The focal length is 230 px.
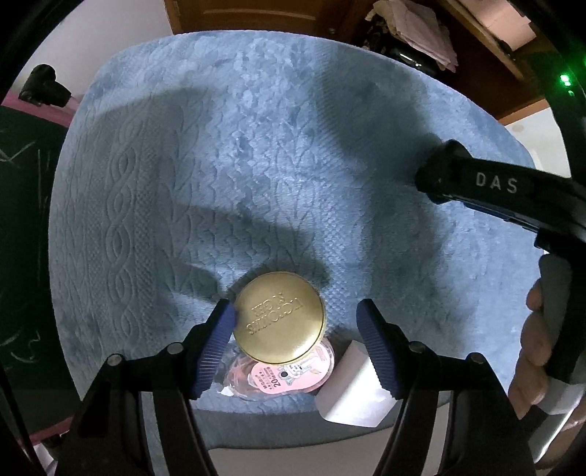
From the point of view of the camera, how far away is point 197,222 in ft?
0.422

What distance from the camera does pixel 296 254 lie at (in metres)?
0.139

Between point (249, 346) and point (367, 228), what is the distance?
0.346ft

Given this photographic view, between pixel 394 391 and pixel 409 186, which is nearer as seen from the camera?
pixel 394 391

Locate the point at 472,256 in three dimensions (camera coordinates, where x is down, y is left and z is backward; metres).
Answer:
(0.011, -0.171, -0.165)

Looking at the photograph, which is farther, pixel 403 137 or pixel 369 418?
pixel 403 137

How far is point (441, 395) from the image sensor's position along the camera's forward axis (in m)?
0.163

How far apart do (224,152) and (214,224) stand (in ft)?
0.154

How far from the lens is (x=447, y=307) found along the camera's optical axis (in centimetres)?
16.0

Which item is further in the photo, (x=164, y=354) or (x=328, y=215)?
(x=328, y=215)

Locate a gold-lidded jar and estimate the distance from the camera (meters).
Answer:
[279, 316], 0.116 meters

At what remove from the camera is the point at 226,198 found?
131 millimetres

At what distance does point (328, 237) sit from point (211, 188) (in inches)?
3.14

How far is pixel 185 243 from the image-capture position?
128mm

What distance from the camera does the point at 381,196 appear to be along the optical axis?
14.8 centimetres

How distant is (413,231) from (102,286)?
23.4 cm

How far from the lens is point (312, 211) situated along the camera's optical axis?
0.140 metres

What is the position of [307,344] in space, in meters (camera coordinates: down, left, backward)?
(0.054, -0.007, -0.114)
